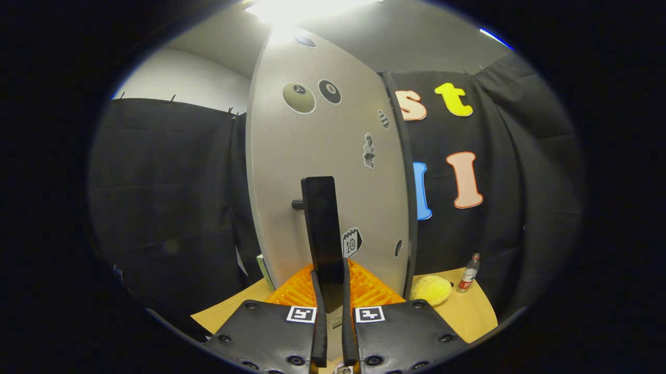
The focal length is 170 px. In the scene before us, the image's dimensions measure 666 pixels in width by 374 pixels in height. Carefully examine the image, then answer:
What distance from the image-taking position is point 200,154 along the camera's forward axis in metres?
0.808

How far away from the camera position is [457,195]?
0.636 metres

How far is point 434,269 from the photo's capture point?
0.673m

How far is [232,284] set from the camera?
75.2 cm

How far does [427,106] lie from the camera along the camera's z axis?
64.9cm

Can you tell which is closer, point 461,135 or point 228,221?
point 461,135

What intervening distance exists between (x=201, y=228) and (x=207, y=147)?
611 mm

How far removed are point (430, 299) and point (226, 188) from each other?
4.143ft

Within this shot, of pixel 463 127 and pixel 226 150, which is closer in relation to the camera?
pixel 463 127

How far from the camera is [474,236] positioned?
1.948ft

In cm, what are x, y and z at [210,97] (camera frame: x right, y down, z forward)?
(-124.2, -108.9, 104.3)

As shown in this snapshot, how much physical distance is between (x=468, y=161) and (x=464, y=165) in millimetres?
34

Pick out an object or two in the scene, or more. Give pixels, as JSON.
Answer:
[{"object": "cabinet door", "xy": [322, 156]}, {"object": "bright lamp", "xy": [291, 9]}]

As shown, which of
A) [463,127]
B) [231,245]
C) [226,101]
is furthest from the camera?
[226,101]

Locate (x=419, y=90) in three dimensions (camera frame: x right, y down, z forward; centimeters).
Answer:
(42.7, -61.6, 65.2)

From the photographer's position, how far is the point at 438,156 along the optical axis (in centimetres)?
66.1

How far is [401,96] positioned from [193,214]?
1344mm

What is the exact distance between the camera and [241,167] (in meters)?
0.957
